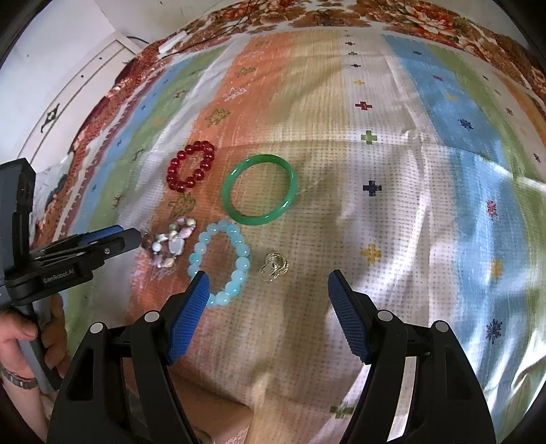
<question>Please work out how wide the gold charm at (273, 265) is. (Unit: cm) Round it.</question>
<answer>~2 centimeters.</answer>
<question>What's the camera's distance to the gold charm at (273, 265)? (Unit: cm) Round it.</question>
<answer>~16 centimeters.</answer>
